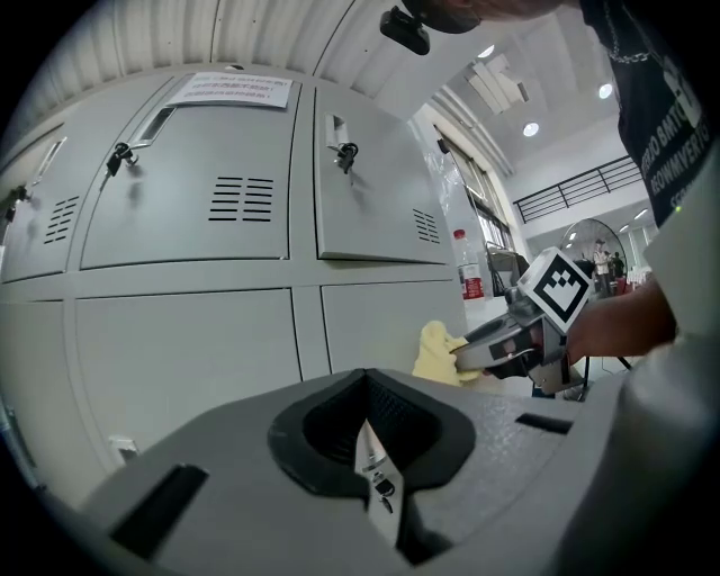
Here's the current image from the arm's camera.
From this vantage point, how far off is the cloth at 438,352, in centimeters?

About 17.0 cm.

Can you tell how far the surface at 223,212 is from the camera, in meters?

About 0.143 m.

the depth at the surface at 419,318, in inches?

About 9.8 in.

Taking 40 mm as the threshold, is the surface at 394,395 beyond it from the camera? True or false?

True.

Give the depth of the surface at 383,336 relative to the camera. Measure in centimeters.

About 21.3 cm.

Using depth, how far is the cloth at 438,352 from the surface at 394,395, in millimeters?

About 115 mm.

